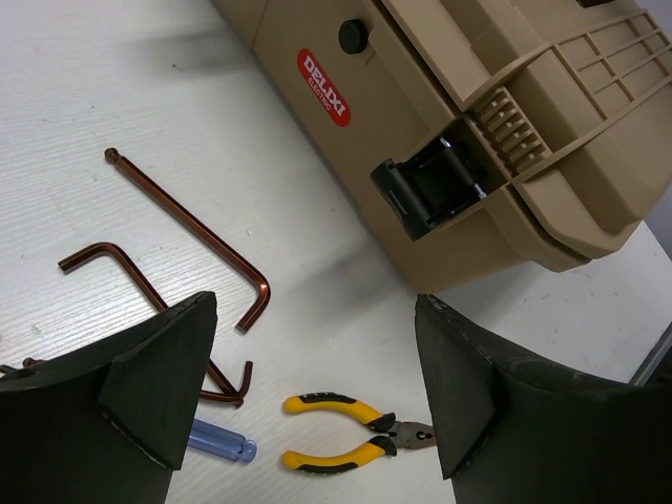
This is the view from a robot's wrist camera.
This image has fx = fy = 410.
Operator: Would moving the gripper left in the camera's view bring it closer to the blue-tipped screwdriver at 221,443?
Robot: Yes
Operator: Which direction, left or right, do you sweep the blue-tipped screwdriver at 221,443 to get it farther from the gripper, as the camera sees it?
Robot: Left
